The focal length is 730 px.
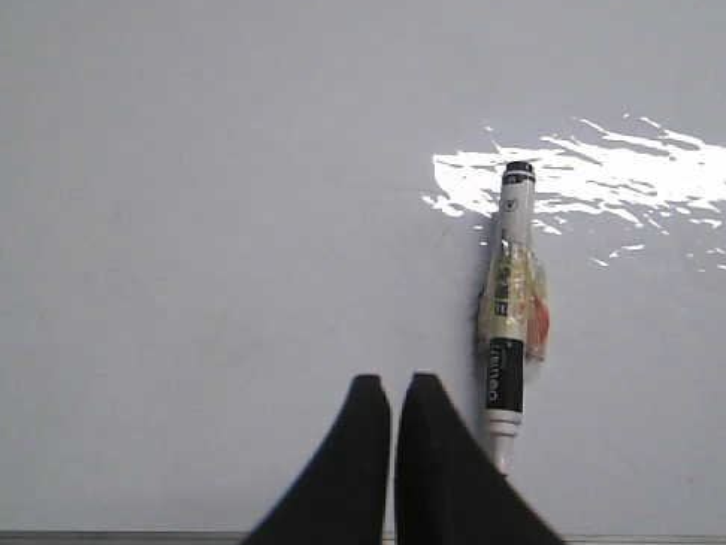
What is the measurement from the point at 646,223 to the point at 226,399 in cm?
20.5

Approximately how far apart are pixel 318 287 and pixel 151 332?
0.07 meters

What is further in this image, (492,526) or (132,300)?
(132,300)

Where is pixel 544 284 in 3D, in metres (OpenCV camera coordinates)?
(0.079, 0.005, 0.317)

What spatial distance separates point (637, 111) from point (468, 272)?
124 millimetres

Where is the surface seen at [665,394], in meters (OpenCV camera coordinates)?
(0.128, 0.051, 0.312)

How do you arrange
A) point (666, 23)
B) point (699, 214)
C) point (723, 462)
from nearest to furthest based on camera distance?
point (723, 462), point (699, 214), point (666, 23)

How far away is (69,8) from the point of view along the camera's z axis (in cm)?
38.0

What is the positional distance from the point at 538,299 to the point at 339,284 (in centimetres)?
8.7

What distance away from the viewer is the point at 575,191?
0.35 metres

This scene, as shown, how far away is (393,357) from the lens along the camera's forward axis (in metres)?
0.32

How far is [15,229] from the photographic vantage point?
0.34 metres

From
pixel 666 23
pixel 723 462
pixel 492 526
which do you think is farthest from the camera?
pixel 666 23

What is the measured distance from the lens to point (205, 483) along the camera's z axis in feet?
0.99

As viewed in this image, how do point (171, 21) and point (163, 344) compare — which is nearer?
point (163, 344)

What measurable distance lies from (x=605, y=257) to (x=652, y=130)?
0.07 meters

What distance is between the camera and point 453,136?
0.36 metres

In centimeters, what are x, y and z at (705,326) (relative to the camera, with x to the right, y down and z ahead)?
(15.1, 2.4, 32.2)

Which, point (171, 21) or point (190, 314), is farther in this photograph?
point (171, 21)

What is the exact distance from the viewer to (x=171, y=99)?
363 mm

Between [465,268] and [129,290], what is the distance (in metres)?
0.15

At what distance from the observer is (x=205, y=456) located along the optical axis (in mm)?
305

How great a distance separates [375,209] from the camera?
1.127ft
